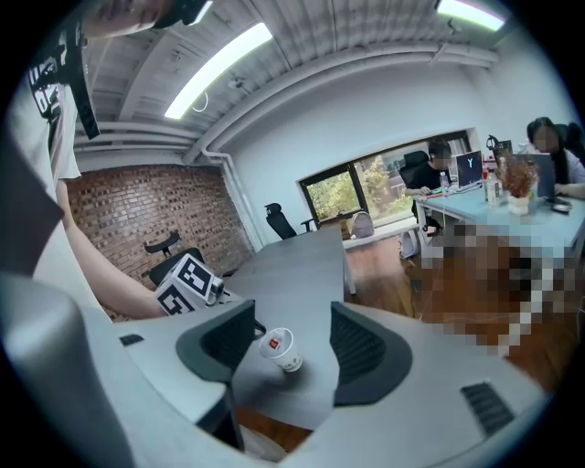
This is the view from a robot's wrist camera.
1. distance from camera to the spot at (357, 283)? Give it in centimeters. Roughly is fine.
~134 cm
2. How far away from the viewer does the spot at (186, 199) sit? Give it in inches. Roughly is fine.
~67 in
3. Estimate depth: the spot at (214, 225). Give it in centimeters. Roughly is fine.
~205 cm
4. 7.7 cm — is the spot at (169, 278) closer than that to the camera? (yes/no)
No
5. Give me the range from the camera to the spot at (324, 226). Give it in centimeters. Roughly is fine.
~234 cm
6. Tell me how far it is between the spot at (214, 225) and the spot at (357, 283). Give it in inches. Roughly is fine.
~86 in
